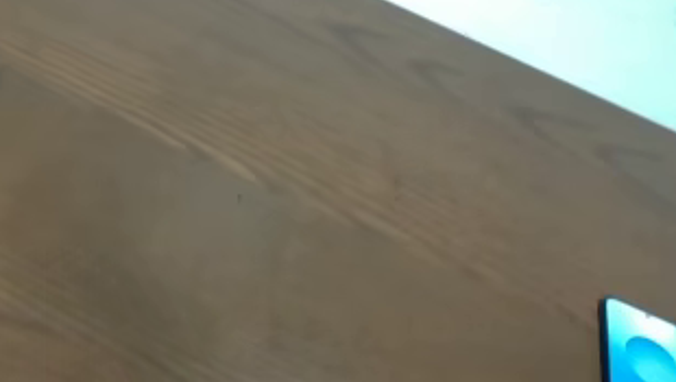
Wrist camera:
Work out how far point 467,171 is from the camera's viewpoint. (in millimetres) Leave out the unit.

629

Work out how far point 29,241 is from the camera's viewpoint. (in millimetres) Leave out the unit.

415

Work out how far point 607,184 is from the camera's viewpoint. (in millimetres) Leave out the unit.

697

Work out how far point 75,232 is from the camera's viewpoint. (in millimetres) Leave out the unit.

431

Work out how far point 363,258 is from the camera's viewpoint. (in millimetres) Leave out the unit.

512

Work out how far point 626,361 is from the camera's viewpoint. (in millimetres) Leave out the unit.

531

